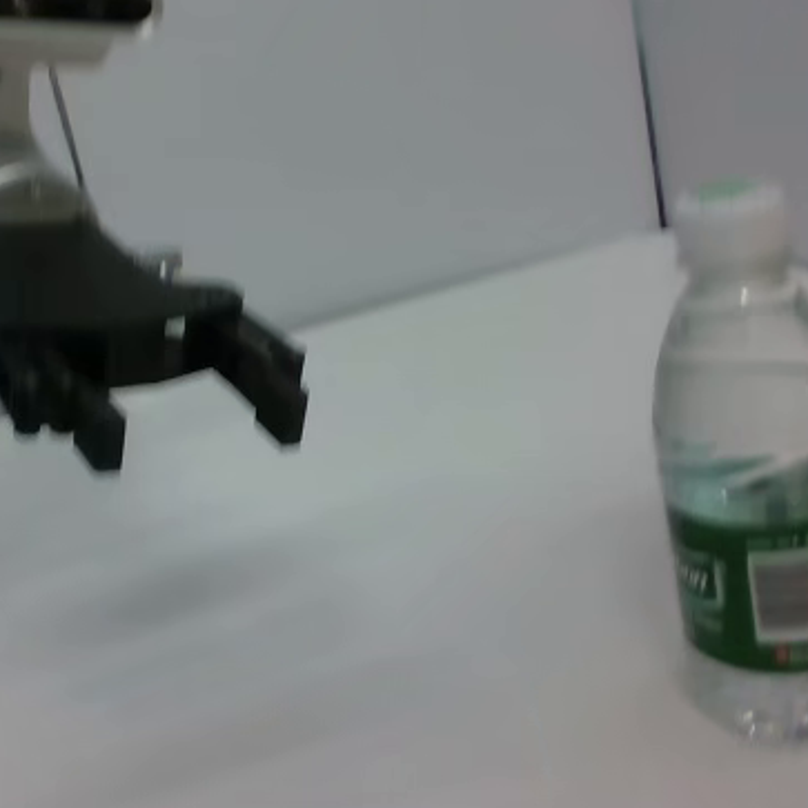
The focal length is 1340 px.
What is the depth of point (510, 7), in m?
0.920
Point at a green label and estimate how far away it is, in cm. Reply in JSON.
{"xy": [777, 599], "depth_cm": 41.3}
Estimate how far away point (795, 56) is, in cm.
79.3
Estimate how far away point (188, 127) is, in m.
0.896
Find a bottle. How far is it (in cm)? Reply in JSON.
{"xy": [757, 415], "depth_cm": 40.2}
